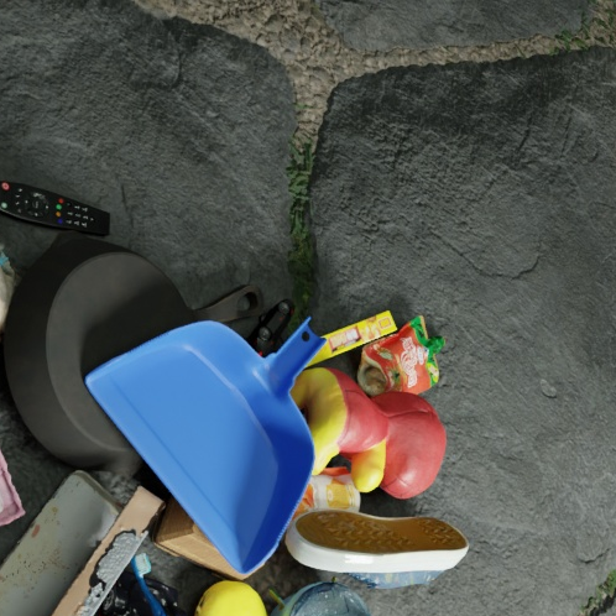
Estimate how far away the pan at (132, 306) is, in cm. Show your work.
Opposite edges: (246, 285), (101, 469)
True size across the view ≈ 23.8 cm
Size in the image = √((246 - 101)² + (469 - 285)²) = 234 px
Focal length ≈ 1140 px
Depth = focal length · true size / size in the image = 1140 · 23.8 / 234 = 115.9 cm
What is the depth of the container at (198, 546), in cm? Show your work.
Opposite edges: (165, 507), (246, 578)
True size across the view ≈ 10.9 cm
Size in the image = √((246 - 165)² + (578 - 507)²) = 108 px
Depth = focal length · true size / size in the image = 1140 · 10.9 / 108 = 115.1 cm
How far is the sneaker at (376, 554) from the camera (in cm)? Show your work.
Opposite edges: (284, 540), (465, 555)
True size across the view ≈ 19.8 cm
Size in the image = √((465 - 284)² + (555 - 540)²) = 182 px
Depth = focal length · true size / size in the image = 1140 · 19.8 / 182 = 124.0 cm
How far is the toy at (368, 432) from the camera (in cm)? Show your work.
Opposite edges: (291, 395), (446, 445)
True size across the view ≈ 18.0 cm
Size in the image = √((446 - 291)² + (445 - 395)²) = 163 px
Depth = focal length · true size / size in the image = 1140 · 18.0 / 163 = 125.9 cm
